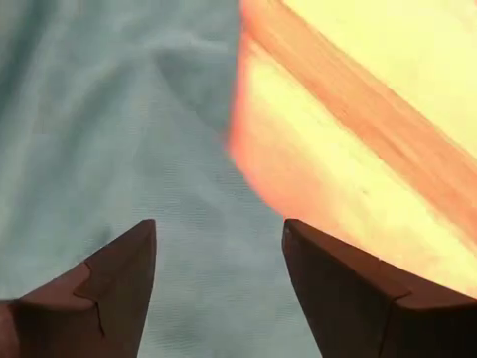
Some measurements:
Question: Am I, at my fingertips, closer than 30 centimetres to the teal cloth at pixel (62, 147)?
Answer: Yep.

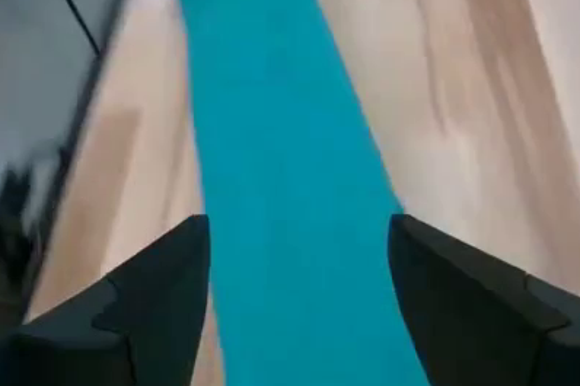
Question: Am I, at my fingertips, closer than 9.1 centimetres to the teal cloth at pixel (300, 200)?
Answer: Nope.

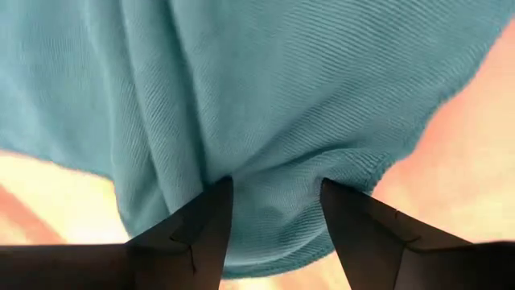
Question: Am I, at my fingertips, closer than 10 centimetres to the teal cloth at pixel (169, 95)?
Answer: Yep.

